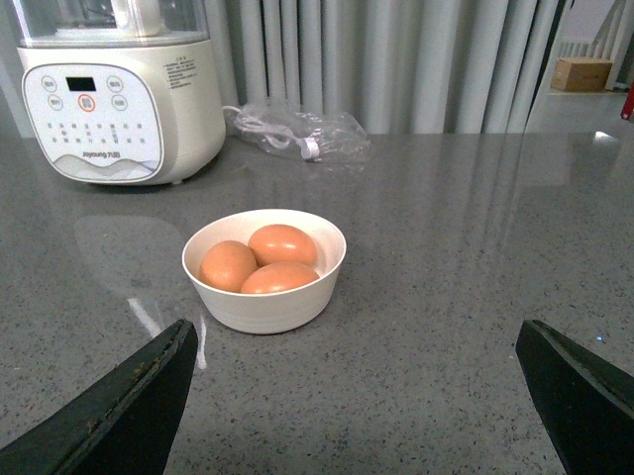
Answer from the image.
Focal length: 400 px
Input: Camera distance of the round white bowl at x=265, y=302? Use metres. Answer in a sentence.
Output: The round white bowl at x=265, y=302 lies at roughly 0.247 m from the camera.
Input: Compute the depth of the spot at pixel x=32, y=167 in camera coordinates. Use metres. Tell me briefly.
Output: The spot at pixel x=32, y=167 sits 0.590 m from the camera.
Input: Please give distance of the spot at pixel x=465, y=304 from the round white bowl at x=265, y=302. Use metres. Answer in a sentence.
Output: Taking depth into account, the spot at pixel x=465, y=304 and the round white bowl at x=265, y=302 are 0.159 m apart.
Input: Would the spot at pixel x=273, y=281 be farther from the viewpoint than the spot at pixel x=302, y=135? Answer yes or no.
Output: No
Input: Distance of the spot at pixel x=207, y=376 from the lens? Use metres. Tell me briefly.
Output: The spot at pixel x=207, y=376 sits 0.248 m from the camera.
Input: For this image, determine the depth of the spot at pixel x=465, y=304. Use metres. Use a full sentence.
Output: The camera's distance to the spot at pixel x=465, y=304 comes out to 0.307 m.
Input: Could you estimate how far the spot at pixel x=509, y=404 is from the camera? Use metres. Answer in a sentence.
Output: From the lens, the spot at pixel x=509, y=404 is about 0.228 m away.
